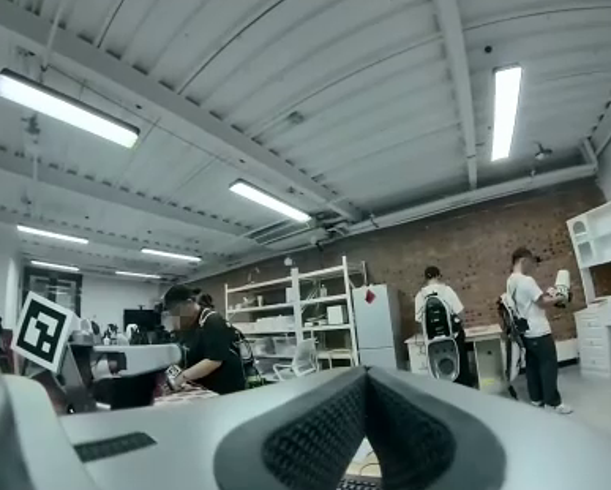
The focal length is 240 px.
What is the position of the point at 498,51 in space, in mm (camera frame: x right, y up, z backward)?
(1337, 1525, -1115)

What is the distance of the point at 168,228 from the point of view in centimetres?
437.7

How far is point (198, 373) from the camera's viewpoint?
146.6cm

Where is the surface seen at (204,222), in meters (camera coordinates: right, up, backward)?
(-1.691, 0.377, -4.018)

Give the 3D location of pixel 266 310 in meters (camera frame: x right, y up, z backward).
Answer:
(-0.793, -1.261, -4.651)

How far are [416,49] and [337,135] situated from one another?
3.654 ft

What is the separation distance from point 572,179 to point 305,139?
375.2cm

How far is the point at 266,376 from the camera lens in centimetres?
400.4

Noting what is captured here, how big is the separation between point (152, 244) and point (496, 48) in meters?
6.364

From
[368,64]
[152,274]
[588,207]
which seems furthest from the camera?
[152,274]

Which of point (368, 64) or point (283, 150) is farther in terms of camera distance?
point (283, 150)

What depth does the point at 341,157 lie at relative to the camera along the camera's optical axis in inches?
103.72

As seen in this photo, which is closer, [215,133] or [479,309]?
[215,133]

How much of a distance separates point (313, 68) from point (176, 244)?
4.793 metres

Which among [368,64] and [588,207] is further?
[588,207]

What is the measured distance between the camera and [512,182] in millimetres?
2299

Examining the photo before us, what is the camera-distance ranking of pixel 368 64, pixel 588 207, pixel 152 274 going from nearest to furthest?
pixel 368 64 < pixel 588 207 < pixel 152 274

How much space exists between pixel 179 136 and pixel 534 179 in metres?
4.069

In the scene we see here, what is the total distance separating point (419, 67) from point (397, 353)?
3.194 meters

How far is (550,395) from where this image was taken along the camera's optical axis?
1149mm

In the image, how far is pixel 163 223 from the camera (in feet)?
13.686

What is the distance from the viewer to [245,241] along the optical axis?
520.1 centimetres

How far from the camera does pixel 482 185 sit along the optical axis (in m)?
2.909
